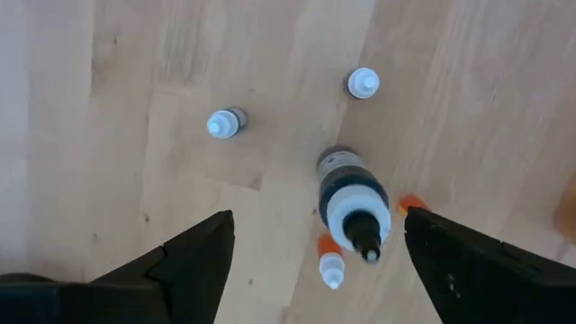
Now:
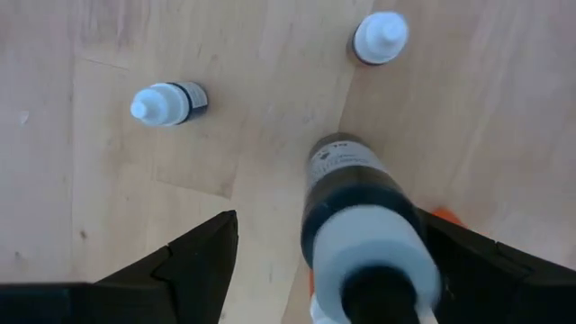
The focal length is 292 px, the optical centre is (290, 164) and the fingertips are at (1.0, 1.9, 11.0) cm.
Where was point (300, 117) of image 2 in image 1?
[311, 132]
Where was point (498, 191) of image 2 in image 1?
[450, 181]
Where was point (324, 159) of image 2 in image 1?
[330, 163]
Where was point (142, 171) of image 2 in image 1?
[196, 171]
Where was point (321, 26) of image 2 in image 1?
[326, 71]
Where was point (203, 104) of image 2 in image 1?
[244, 123]
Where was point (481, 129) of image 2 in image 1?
[434, 138]
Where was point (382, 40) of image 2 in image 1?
[364, 87]
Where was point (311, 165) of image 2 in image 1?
[321, 167]
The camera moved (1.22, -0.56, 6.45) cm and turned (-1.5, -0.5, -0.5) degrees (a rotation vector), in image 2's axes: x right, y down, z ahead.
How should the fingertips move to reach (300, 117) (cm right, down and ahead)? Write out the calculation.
Same point in image 1: (311, 132)
Lens distortion: small
Without the rotation = (311, 132) rotated by (1.5, 0.5, 0.5) degrees = (314, 124)
Shift in x = 314 - 300 = 14 px
Pixels from centre = 314 - 290 = 24 px
Depth = (focal length * move right - pixels from centre * move ahead) / shift = (292 * 1.22 - 24 * 6.45) / 14 = (356.24 - 154.8) / 14 = 201.44 / 14 = 14.4 cm
Right of the camera = (x - centre x) * depth / focal length = (300 - 290) * 14.4 / 292 = 0.5 cm
Down from the camera = (y - centre y) * depth / focal length = (117 - 164) * 14.4 / 292 = -2.3 cm
Offset = (right, down, depth) - fingertips = (0.5, -2.3, 14.4) - (1.0, 1.9, 11.0) = (-0.5, -4.2, 3.4) cm
Is that point where the fingertips would close? no
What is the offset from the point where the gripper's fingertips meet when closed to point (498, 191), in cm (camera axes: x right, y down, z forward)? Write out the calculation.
Same point in image 1: (450, 181)
Lens distortion: small
Without the rotation = (450, 181) rotated by (1.5, 0.5, 0.5) degrees = (453, 175)
Shift in x = 453 - 498 = -45 px
Pixels from centre = 453 - 290 = 163 px
Depth = (focal length * move right - pixels from centre * move ahead) / shift = (292 * 1.22 - 163 * 6.45) / (-45) = (356.24 - 1051.35) / (-45) = -695.11 / (-45) = 15.4 cm
Right of the camera = (x - centre x) * depth / focal length = (498 - 290) * 15.4 / 292 = 11.0 cm
Down from the camera = (y - centre y) * depth / focal length = (191 - 164) * 15.4 / 292 = 1.4 cm
Offset = (right, down, depth) - fingertips = (11.0, 1.4, 15.4) - (1.0, 1.9, 11.0) = (10.0, -0.5, 4.4) cm
Is that point where the fingertips would close? no
